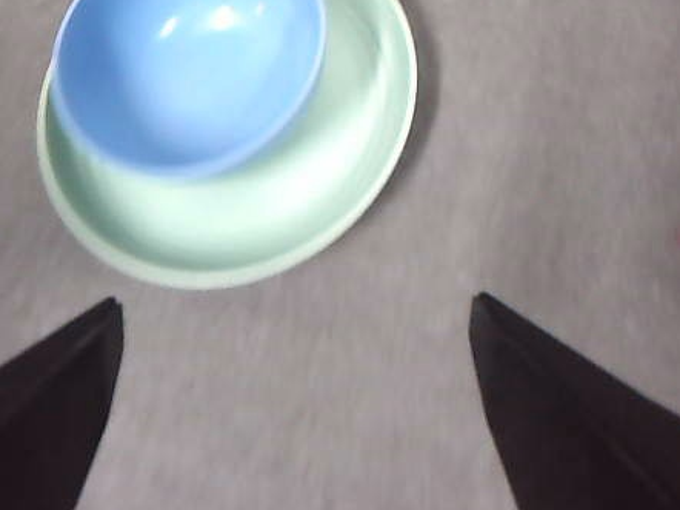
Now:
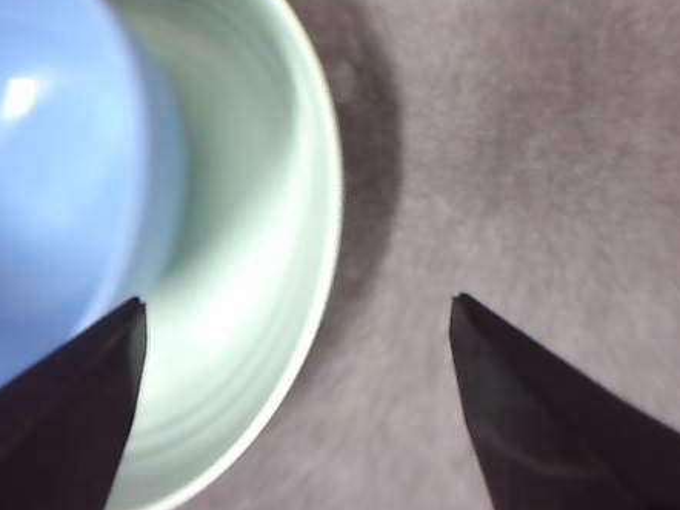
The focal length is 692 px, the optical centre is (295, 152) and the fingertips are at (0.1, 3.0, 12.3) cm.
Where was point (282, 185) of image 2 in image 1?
[362, 103]
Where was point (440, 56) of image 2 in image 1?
[467, 42]
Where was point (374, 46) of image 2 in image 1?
[427, 33]
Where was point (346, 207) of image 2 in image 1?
[412, 122]
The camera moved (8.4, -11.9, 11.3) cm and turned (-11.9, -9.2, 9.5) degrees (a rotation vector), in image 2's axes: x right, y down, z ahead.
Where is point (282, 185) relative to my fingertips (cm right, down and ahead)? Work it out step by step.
Match in image 1: (362, 103)
Lens distortion: small
Corrected for the turn = (362, 103) rotated by (11.9, 9.2, -9.5) degrees = (460, -70)
Disparity in y = -70 - 185 = -255 px
Pixels from centre = -70 - 152 = -222 px
Depth = (focal length * move down - pixels from centre * move ahead) / disparity = (692 * (-11.9) - (-222) * 11.3) / (-255) = (-8234.8 - (-2508.6)) / (-255) = -5726.2 / (-255) = 22.5 cm
Right of the camera = (x - centre x) * depth / focal length = (282 - 295) * 22.5 / 692 = -0.4 cm
Down from the camera = (y - centre y) * depth / focal length = (185 - 152) * 22.5 / 692 = 1.1 cm
From the fingertips = (right, down, depth) - fingertips = (-0.4, 1.1, 22.5) - (0.1, 3.0, 12.3) = (-0.5, -1.9, 10.2) cm
Would the fingertips close on that exact spot? no
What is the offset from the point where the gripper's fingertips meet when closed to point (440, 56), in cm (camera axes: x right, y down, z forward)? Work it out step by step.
Match in image 1: (467, 42)
Lens distortion: small
Corrected for the turn = (467, 42) rotated by (11.9, 9.2, -9.5) degrees = (570, -164)
Disparity in y = -164 - 56 = -220 px
Pixels from centre = -164 - 152 = -316 px
Depth = (focal length * move down - pixels from centre * move ahead) / disparity = (692 * (-11.9) - (-316) * 11.3) / (-220) = (-8234.8 - (-3570.8)) / (-220) = -4664 / (-220) = 21.2 cm
Right of the camera = (x - centre x) * depth / focal length = (440 - 295) * 21.2 / 692 = 4.4 cm
Down from the camera = (y - centre y) * depth / focal length = (56 - 152) * 21.2 / 692 = -2.9 cm
From the fingertips = (right, down, depth) - fingertips = (4.4, -2.9, 21.2) - (0.1, 3.0, 12.3) = (4.3, -5.9, 8.9) cm
Would the fingertips close on that exact spot? no
